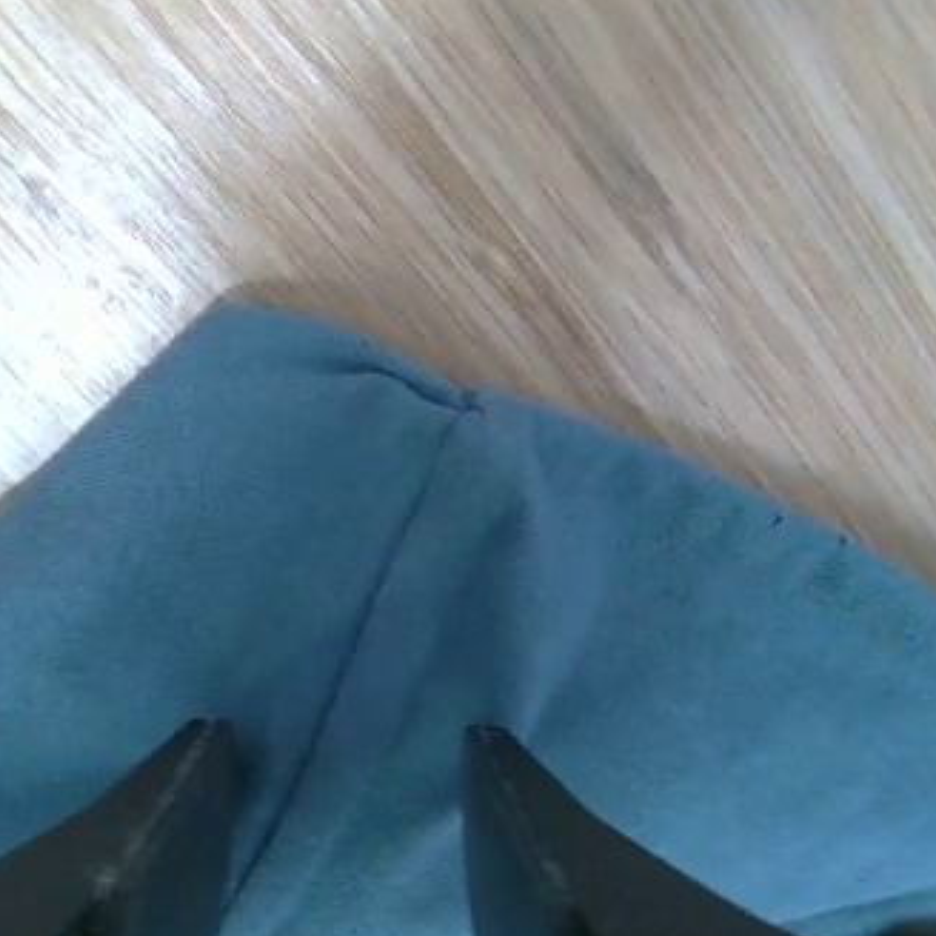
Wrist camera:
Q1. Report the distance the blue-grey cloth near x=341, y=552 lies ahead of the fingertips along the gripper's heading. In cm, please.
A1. 1.6

